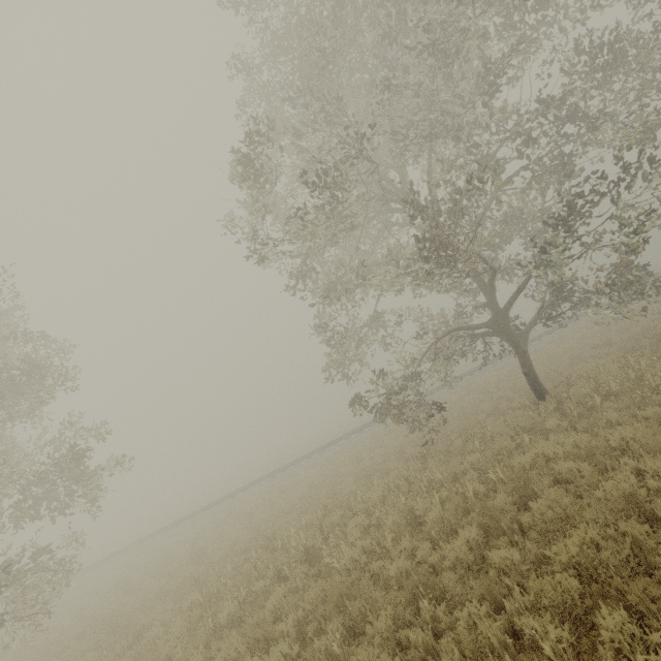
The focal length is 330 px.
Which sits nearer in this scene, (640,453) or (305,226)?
(640,453)

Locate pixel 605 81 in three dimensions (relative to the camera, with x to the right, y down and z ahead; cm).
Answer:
(761, -689, 913)

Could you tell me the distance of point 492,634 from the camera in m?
4.16

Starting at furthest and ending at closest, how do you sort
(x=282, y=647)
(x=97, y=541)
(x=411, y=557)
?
(x=97, y=541) > (x=411, y=557) > (x=282, y=647)

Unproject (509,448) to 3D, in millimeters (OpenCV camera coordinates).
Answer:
(5405, 3567, 9969)

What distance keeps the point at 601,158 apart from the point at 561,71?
2.60 metres

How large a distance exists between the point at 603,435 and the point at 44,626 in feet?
76.7

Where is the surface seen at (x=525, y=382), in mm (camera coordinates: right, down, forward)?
(9117, 2442, 15477)

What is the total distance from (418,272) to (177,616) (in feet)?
41.4

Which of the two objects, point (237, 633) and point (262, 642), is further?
point (237, 633)

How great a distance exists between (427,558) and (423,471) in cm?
416

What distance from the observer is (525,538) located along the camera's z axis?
20.0ft

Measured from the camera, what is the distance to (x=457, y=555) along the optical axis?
5.75 m

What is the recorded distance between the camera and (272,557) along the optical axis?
10.3 m

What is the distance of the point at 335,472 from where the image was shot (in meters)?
16.9

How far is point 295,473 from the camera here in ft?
76.7

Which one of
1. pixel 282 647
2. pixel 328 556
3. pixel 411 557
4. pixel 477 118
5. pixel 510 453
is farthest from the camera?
pixel 477 118

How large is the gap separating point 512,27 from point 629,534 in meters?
12.6

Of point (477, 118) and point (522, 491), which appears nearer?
point (522, 491)
